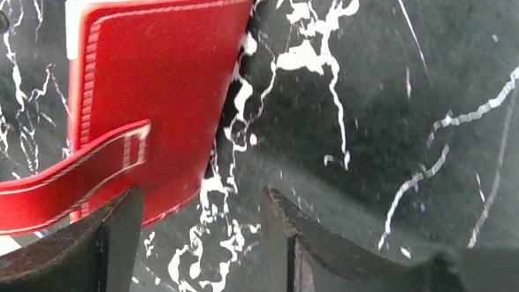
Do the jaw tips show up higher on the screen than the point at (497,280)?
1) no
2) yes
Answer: 2) yes
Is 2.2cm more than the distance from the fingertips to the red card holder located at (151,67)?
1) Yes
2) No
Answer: 2) No
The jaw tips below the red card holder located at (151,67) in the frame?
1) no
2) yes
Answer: 2) yes
